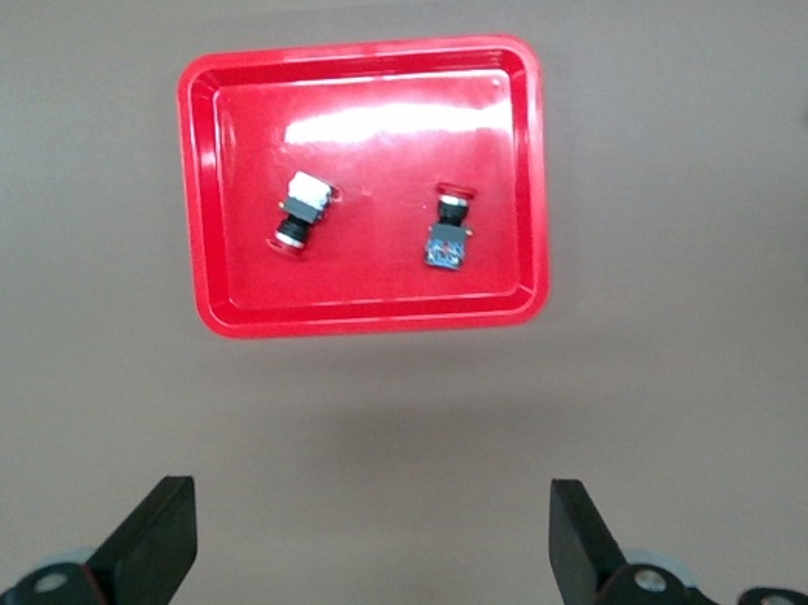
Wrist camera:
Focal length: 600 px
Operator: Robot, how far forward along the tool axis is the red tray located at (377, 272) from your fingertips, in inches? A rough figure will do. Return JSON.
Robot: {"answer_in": 17}
